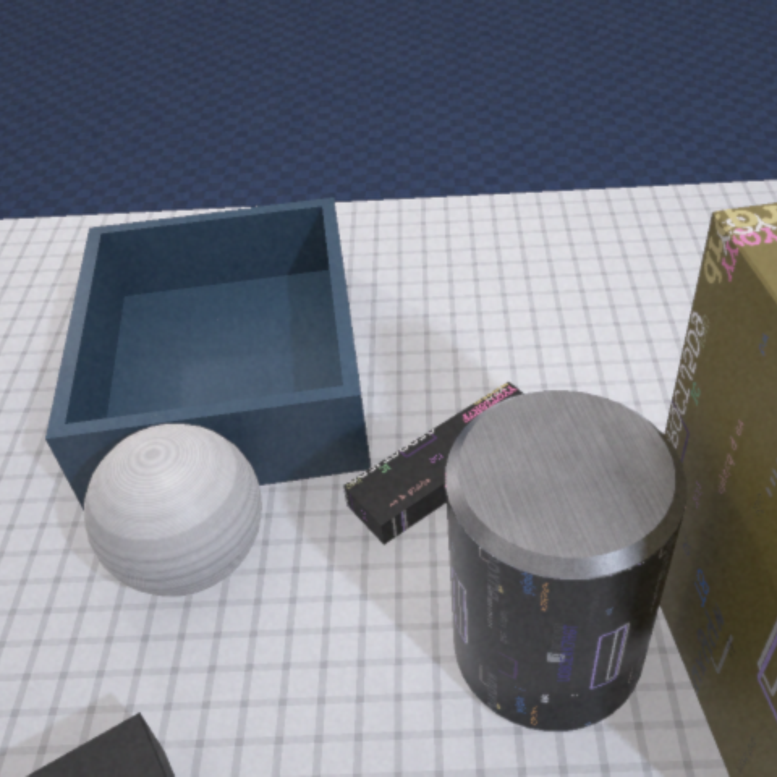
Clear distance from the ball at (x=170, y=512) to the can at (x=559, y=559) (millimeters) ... 84
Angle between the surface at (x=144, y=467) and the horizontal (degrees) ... 9
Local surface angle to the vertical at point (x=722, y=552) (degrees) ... 0
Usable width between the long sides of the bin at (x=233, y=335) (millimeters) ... 119
